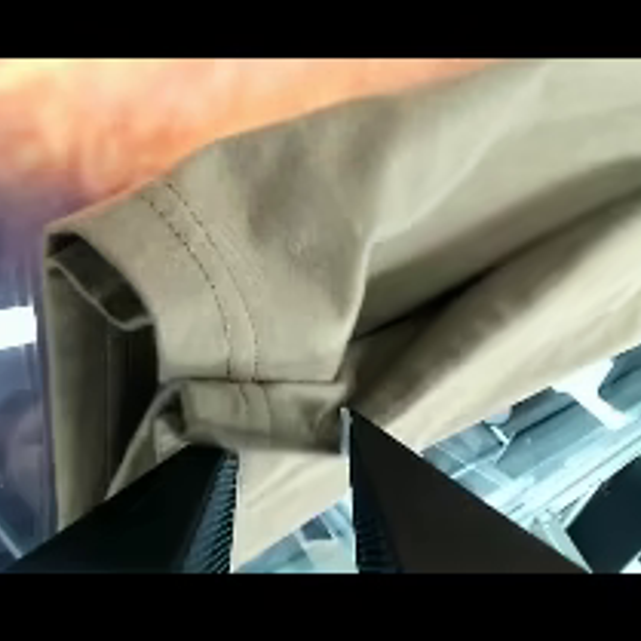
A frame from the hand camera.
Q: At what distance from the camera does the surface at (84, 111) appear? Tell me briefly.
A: Depth: 16.3 centimetres.
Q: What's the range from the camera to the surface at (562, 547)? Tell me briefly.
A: 68.9 centimetres, roughly.
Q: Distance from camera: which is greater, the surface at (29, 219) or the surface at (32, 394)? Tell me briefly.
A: The surface at (32, 394) lies farther out.
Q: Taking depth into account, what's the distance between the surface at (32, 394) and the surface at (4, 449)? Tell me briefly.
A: That's roughly 2.2 centimetres.
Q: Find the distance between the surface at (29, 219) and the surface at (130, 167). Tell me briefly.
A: Approximately 2.7 centimetres.
